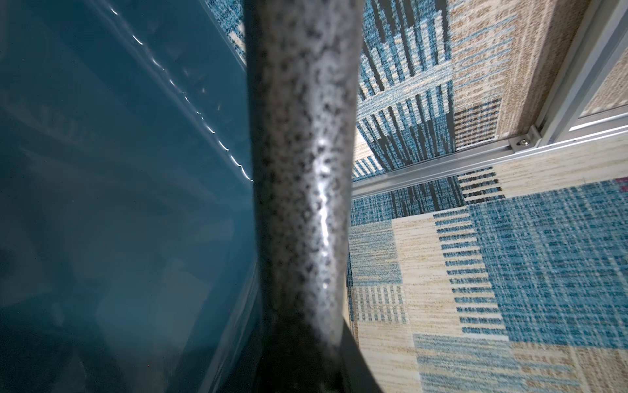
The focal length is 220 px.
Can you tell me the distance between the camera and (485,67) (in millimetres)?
289

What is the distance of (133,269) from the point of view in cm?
15.5

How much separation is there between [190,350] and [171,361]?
1.4 cm

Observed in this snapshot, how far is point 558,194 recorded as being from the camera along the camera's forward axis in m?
0.37

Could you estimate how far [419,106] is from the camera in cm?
34.7

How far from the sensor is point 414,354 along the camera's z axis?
1.347 ft

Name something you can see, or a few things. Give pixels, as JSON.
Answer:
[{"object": "speckled grey shaft", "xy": [303, 171]}]

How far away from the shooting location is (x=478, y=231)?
417 mm

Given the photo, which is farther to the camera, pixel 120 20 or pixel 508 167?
pixel 508 167

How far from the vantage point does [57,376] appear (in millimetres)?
116

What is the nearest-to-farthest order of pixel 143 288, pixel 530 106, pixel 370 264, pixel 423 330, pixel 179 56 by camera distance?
pixel 143 288
pixel 179 56
pixel 530 106
pixel 423 330
pixel 370 264

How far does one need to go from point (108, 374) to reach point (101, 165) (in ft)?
0.41

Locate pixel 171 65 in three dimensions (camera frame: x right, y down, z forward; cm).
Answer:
(-12.0, -10.6, 19.9)

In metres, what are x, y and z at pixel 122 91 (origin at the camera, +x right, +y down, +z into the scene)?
(-0.143, -0.074, 0.173)

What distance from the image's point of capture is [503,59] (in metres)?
0.28

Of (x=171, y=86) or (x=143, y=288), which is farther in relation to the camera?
(x=171, y=86)

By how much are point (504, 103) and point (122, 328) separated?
1.708 ft

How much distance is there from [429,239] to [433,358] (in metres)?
0.20
